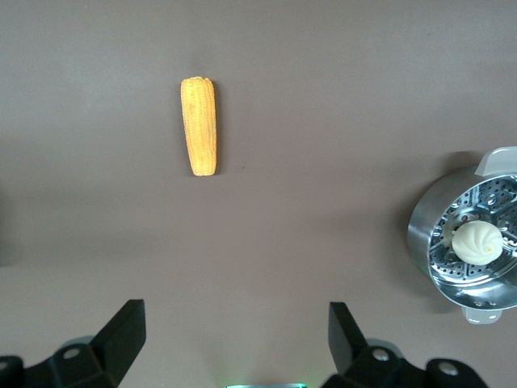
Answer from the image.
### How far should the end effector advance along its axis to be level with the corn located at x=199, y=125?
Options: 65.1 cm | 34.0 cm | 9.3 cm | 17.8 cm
34.0 cm

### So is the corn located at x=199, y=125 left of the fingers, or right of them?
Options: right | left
left

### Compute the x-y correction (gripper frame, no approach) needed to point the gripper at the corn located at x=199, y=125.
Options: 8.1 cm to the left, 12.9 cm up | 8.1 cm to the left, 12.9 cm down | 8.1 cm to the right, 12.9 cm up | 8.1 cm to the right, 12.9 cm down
8.1 cm to the left, 12.9 cm up

